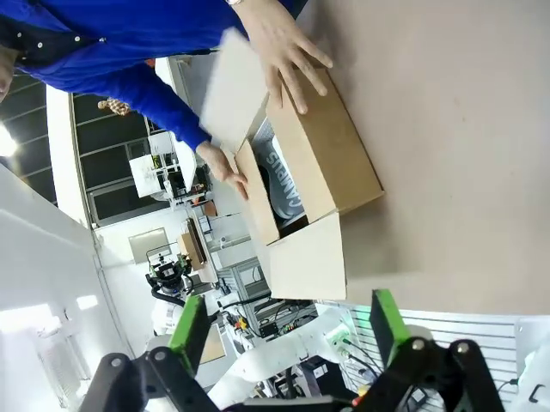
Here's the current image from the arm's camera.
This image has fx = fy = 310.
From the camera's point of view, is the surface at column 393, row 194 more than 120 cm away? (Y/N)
N
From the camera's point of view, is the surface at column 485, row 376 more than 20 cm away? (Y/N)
N
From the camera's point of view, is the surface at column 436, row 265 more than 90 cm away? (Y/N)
N
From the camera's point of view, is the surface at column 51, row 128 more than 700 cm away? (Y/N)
N
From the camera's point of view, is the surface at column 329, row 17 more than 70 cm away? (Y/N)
N
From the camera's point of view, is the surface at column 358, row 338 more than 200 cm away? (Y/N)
N
